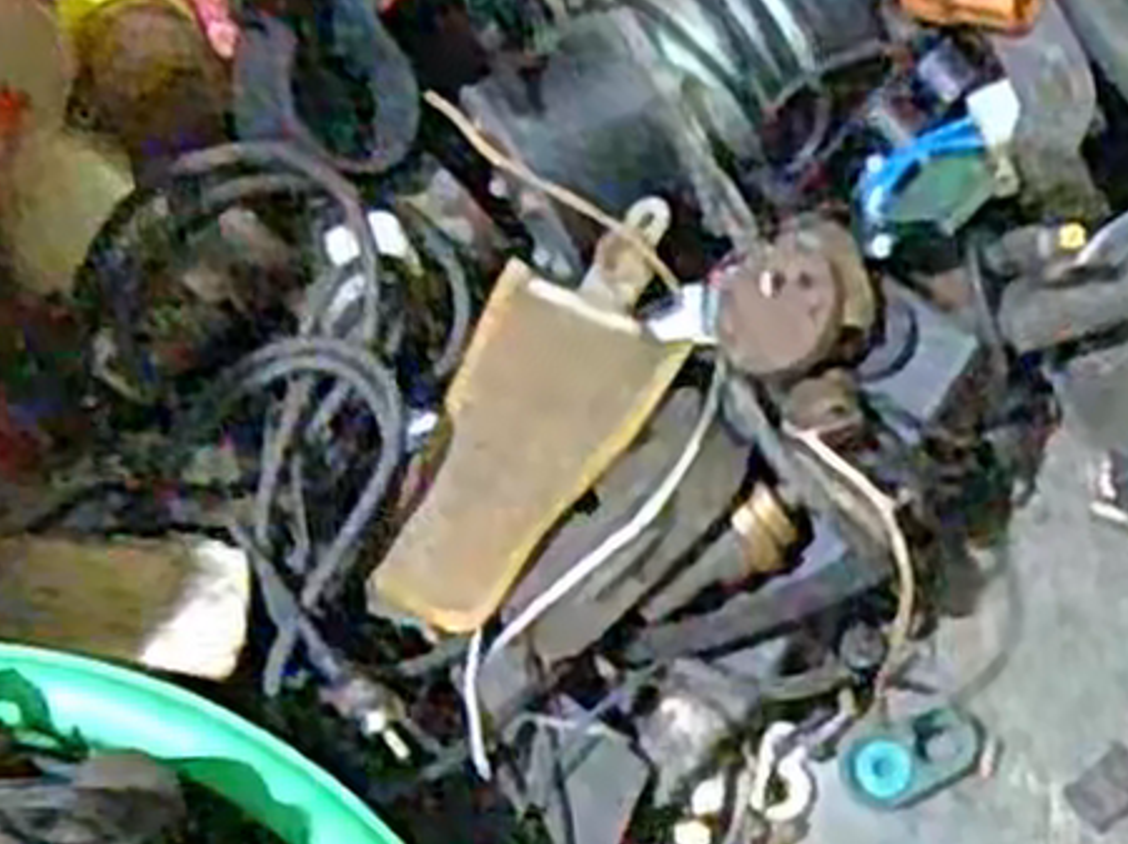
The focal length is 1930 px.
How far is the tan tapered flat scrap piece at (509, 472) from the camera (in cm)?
48.1
